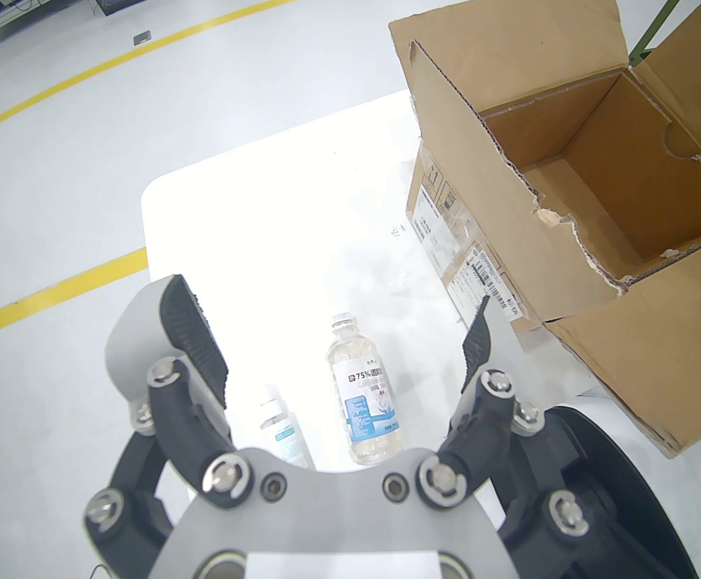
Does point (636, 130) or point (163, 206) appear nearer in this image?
point (636, 130)

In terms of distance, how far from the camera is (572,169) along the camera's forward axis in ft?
1.560

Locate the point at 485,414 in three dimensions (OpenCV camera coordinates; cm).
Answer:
(3.6, 3.3, 7.7)

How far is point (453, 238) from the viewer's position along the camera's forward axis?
0.345 meters

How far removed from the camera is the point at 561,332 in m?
0.246

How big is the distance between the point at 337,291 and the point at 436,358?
0.171 meters

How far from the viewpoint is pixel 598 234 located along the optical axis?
17.33 inches

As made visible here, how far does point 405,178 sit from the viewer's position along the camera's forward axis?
497 millimetres

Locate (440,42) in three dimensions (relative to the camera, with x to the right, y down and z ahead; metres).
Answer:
(0.099, -0.271, 0.302)

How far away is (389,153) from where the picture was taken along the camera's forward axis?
51.5 cm

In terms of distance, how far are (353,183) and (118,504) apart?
499 mm

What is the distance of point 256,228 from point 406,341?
1.002ft

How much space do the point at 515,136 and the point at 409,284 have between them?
0.249m

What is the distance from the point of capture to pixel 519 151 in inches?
16.90

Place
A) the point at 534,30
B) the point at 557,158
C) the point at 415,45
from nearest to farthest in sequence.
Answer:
1. the point at 415,45
2. the point at 534,30
3. the point at 557,158

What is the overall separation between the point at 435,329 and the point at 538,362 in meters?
0.145

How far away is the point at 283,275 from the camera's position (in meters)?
0.451

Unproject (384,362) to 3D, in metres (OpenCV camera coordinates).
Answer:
(0.047, 0.103, 0.407)

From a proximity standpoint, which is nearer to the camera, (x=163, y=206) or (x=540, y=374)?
(x=540, y=374)

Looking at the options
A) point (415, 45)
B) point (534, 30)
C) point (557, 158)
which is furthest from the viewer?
point (557, 158)

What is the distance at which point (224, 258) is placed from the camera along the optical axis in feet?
1.519

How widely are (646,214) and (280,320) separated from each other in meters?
0.551

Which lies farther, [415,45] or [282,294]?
[282,294]
